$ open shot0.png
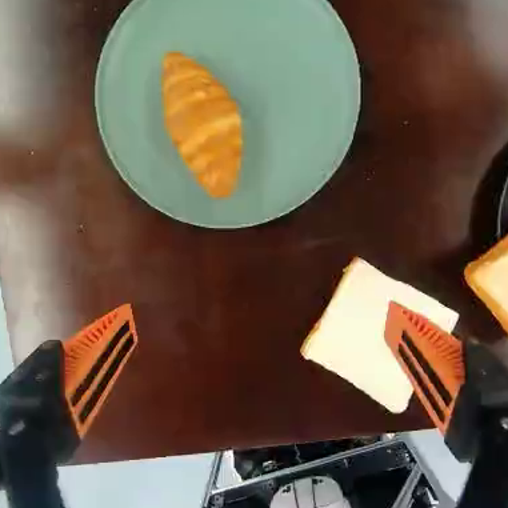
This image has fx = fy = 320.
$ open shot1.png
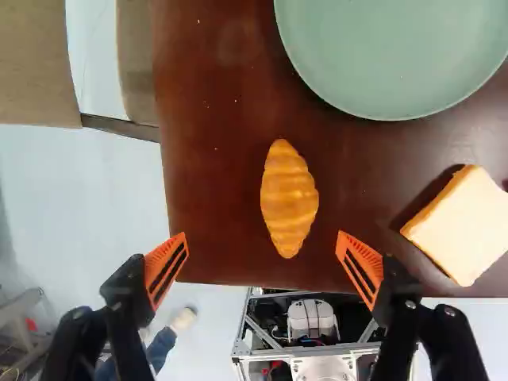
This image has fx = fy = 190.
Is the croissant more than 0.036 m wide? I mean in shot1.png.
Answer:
Yes.
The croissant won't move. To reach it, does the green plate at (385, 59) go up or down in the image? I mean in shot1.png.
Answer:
Down.
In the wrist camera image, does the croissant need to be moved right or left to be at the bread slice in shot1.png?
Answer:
Right.
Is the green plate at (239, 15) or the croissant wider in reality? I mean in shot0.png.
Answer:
The green plate.
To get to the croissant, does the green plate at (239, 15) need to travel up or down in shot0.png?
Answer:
Down.
